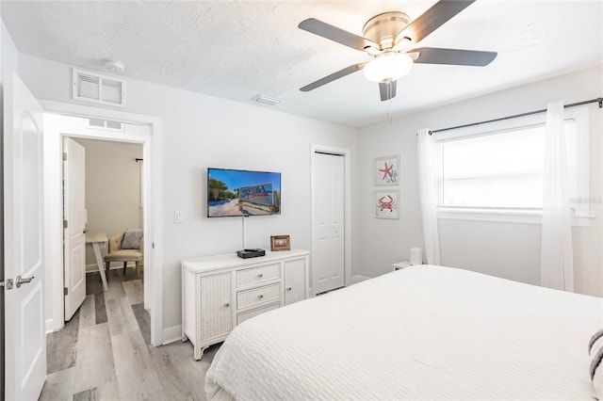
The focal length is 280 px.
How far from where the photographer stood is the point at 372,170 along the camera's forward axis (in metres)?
4.18

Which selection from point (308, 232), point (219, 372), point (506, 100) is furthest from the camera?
point (308, 232)

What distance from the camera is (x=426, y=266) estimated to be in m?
2.46

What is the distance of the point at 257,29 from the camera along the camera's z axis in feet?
5.93

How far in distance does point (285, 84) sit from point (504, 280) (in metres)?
2.47

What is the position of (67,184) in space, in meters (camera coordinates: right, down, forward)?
(-2.62, -0.17, 3.12)

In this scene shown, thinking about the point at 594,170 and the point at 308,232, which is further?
the point at 308,232

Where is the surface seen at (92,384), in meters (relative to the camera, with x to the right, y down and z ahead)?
(-1.56, 1.38, 2.09)

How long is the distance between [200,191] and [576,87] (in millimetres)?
3627

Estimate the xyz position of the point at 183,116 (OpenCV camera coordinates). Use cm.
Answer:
(-119, -85, 280)

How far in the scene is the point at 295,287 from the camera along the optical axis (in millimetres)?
3084

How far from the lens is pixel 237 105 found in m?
3.16

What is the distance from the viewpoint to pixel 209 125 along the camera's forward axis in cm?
297

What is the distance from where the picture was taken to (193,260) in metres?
2.77

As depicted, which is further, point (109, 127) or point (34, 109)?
point (109, 127)

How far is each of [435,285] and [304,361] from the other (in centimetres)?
129

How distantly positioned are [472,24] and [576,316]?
1.80m

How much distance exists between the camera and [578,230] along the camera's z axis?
96.6 inches

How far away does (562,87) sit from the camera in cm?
253

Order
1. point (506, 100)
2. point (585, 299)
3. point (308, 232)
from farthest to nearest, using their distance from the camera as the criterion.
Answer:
1. point (308, 232)
2. point (506, 100)
3. point (585, 299)

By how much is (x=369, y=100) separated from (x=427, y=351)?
2.64 metres

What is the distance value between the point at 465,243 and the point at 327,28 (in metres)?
2.83

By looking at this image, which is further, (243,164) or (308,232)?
(308,232)
